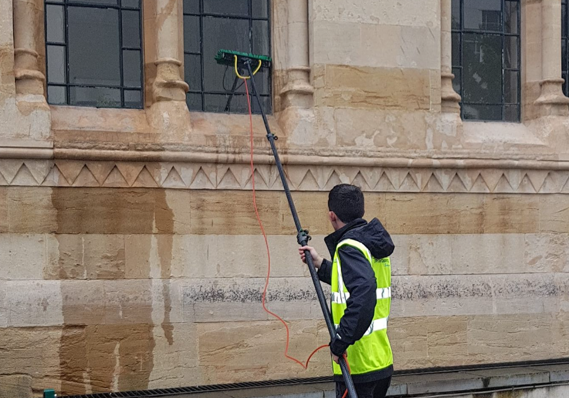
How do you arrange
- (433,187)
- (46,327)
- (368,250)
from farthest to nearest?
(433,187) > (46,327) > (368,250)

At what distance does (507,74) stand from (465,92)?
0.55 metres

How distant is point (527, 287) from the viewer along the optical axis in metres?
8.17

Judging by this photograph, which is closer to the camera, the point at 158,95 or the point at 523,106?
the point at 158,95

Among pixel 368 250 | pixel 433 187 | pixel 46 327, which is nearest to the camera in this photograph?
pixel 368 250

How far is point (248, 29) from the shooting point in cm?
793

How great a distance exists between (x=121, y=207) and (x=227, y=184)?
3.04ft

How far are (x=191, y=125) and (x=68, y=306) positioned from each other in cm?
186

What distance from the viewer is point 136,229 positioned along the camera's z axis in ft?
23.1

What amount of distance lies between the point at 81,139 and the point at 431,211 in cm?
324

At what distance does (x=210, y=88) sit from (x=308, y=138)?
3.39 feet

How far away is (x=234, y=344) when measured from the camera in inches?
286

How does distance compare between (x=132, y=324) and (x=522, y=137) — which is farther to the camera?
(x=522, y=137)

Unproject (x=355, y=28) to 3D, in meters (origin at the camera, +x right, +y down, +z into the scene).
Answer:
(0.65, -1.56, 7.77)

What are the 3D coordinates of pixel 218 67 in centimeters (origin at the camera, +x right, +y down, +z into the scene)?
(-61, -122, 784)

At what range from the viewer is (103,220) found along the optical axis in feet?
22.9

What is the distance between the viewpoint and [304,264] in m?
7.48

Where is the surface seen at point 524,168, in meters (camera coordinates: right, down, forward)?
(2.31, -0.30, 8.17)

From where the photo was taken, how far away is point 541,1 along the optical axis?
338 inches

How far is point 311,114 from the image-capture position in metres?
7.64

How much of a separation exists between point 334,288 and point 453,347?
3.73 metres

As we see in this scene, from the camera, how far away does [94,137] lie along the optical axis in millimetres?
6947
